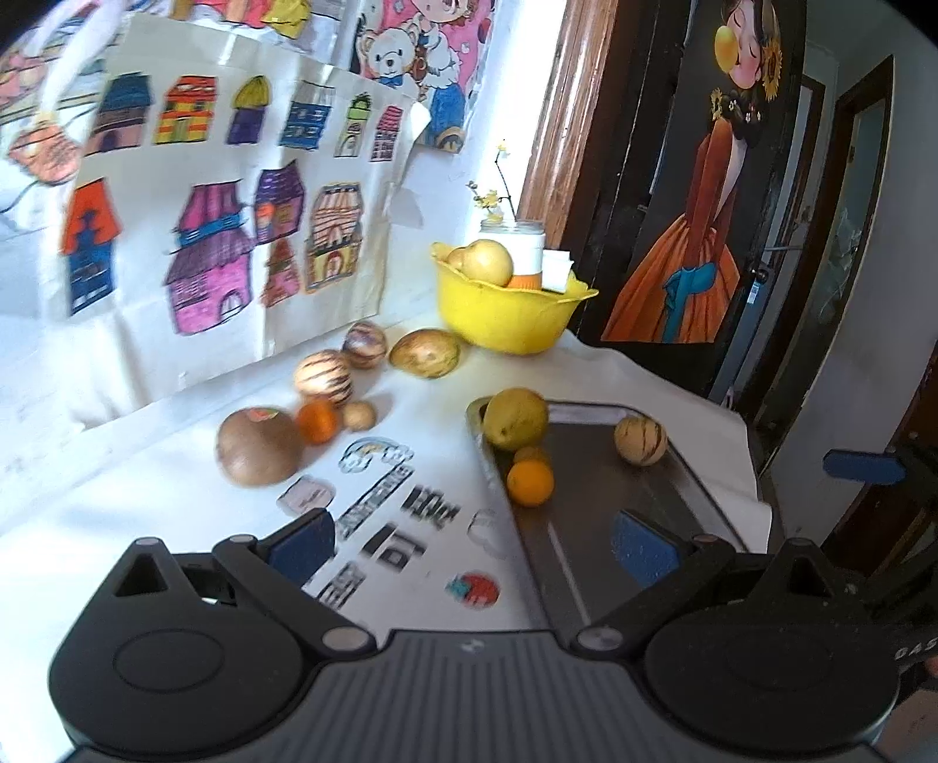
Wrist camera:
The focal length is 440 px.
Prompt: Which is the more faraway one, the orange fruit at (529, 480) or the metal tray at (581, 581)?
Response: the orange fruit

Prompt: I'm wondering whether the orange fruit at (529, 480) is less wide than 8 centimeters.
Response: yes

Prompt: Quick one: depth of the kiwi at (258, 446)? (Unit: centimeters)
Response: 25.3 centimeters

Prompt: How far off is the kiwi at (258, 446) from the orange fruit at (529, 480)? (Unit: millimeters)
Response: 187 millimeters

